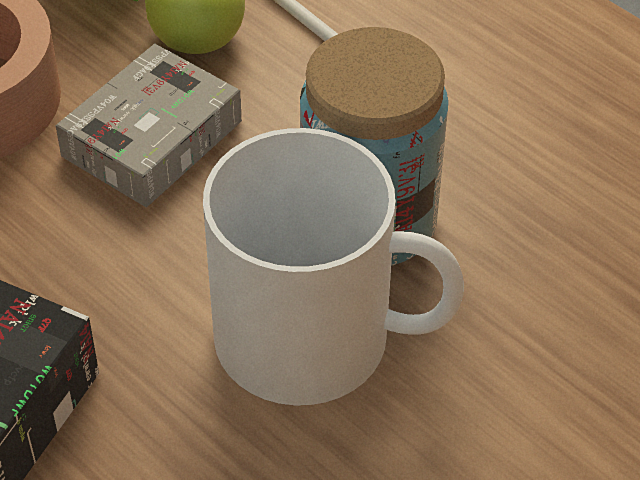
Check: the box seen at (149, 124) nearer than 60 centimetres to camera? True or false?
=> false
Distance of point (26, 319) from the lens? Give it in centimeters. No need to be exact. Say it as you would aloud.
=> seventy-four centimetres
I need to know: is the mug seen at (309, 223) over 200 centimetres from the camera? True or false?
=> false
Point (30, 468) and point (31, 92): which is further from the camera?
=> point (31, 92)
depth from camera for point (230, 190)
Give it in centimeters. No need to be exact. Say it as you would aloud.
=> seventy-five centimetres
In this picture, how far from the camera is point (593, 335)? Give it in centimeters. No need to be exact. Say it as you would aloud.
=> eighty centimetres
